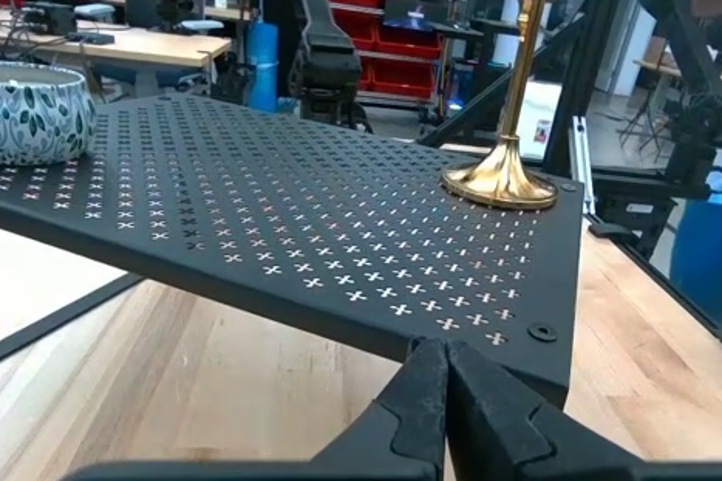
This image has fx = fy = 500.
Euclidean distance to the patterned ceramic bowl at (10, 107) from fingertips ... 22.0 cm.
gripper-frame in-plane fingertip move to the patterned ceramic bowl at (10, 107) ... Left 17.5 cm; up 5.2 cm.
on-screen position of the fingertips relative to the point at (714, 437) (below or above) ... Above.
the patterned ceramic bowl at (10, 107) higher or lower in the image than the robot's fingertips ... Higher.
